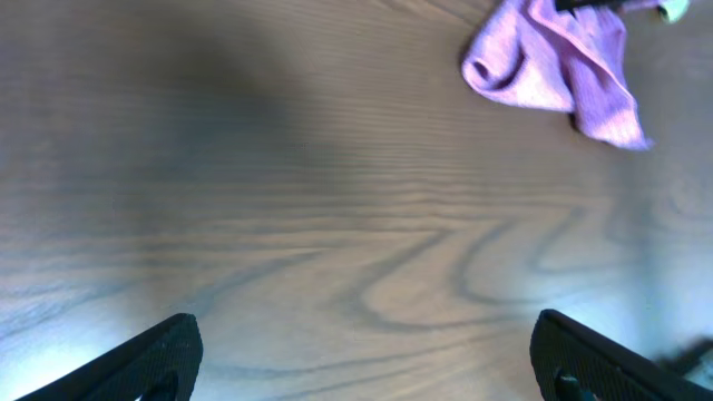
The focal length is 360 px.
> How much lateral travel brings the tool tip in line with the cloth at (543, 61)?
right: 7 in
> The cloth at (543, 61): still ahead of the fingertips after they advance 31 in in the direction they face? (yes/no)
no
